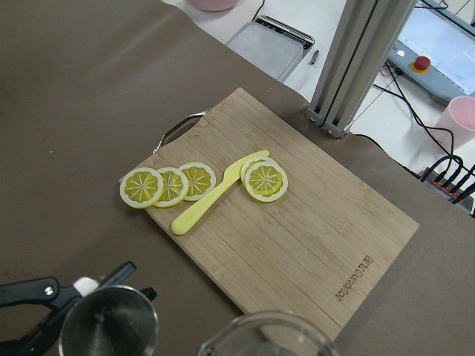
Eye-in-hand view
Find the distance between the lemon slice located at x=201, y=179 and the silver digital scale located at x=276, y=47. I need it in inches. 15 inches
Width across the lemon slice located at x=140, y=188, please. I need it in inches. 2 inches
